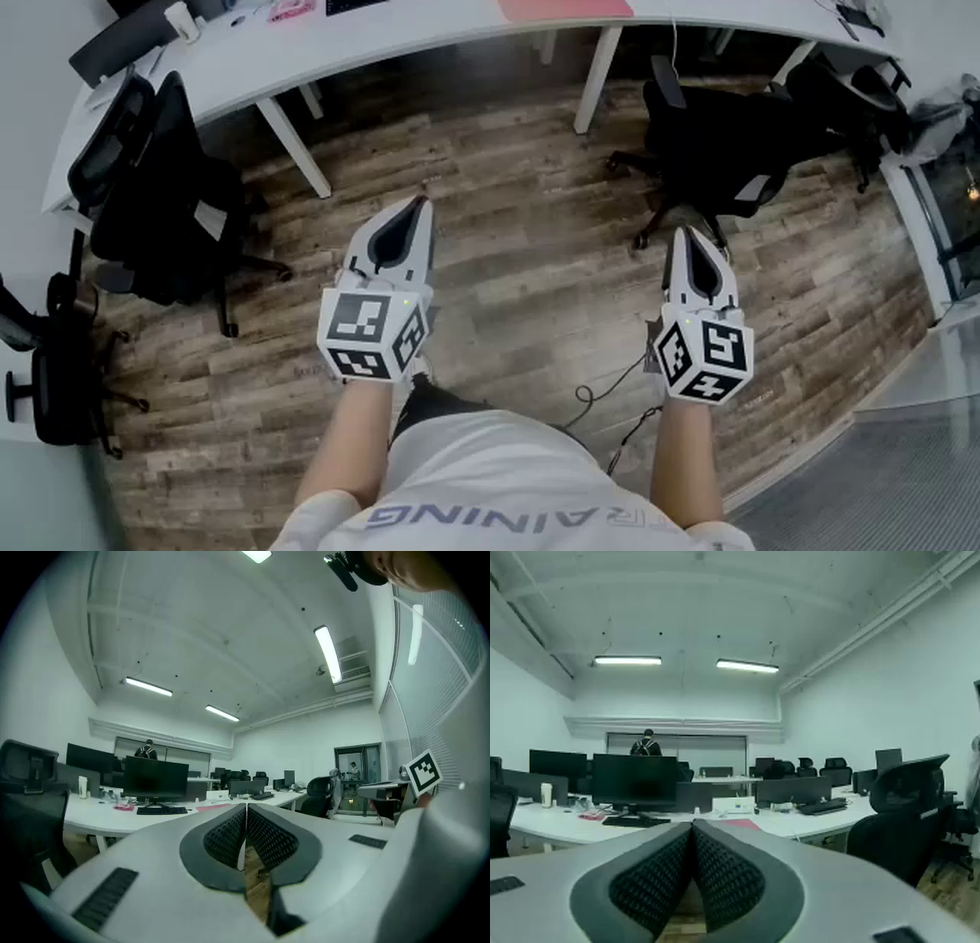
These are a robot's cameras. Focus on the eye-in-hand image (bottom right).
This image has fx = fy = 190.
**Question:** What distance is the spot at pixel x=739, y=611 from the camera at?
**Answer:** approx. 2.55 m

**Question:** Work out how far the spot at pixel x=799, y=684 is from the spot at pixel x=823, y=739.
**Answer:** approx. 1.42 m

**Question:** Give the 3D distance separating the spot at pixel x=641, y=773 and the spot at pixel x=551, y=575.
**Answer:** approx. 2.75 m

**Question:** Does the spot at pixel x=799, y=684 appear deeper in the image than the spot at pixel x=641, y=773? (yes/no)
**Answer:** yes

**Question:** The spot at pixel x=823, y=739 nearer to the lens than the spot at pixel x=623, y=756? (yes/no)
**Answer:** no

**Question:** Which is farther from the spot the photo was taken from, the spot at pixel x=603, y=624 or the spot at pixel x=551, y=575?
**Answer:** the spot at pixel x=603, y=624

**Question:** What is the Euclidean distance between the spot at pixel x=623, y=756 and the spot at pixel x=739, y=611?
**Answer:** approx. 2.69 m

